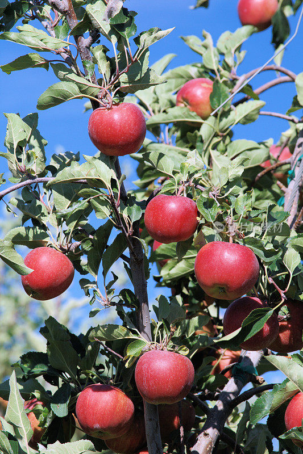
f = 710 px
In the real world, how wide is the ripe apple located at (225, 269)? 7.6 centimeters
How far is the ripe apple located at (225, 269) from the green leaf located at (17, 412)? 29.8 centimeters
